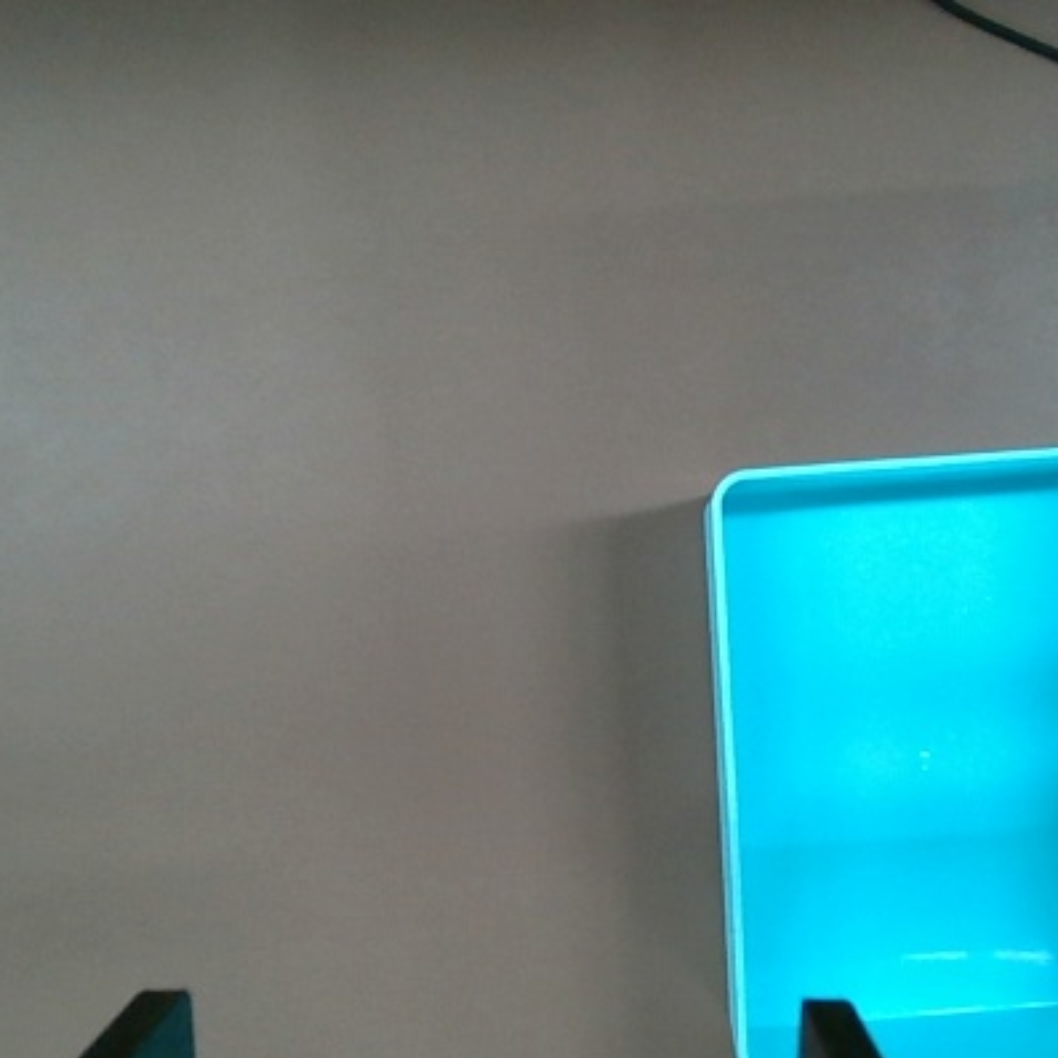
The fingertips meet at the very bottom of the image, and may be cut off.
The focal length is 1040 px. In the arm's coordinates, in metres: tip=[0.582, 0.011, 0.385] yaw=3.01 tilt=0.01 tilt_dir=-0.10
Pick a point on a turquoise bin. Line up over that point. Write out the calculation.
Turquoise bin: at (990, 659)
Going straight down, the gripper lands at: (554, 677)
Offset right in the picture ≈ 0.227 m
Offset up in the picture ≈ 0.006 m
Picture right, in the arm's axes = (cos(yaw), sin(yaw)) = (cos(3.01), sin(3.01)) = (-0.991, 0.131)
Picture up, in the arm's axes = (-sin(yaw), cos(yaw)) = (-0.131, -0.991)
Move = offset right × picture right + offset up × picture up = 0.227 × (-0.991, 0.131) + 0.006 × (-0.131, -0.991) = (-0.226, 0.024) m
Goal = tip + move = (0.582, 0.011) + (-0.226, 0.024) = (0.356, 0.035) m
Length of the move = √((-0.226)² + 0.024²) = 0.227 m
Lined up before moving (within 0.02 m)? 0.227 ≥ 0.02, so no
